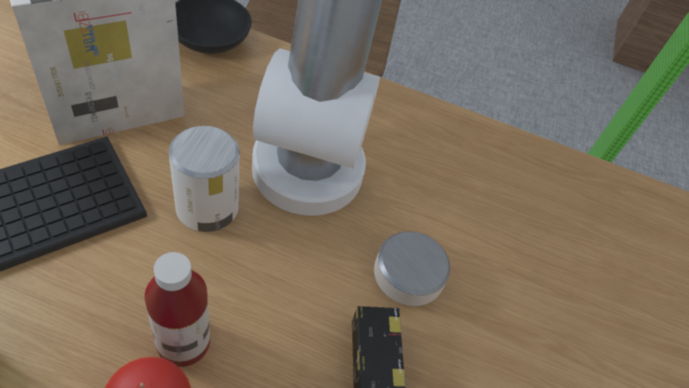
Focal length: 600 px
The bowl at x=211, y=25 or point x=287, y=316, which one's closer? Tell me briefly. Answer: Looks like point x=287, y=316.
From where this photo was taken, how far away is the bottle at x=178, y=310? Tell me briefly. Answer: The depth is 52.0cm.
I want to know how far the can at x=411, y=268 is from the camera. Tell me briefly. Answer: Around 67.9cm.
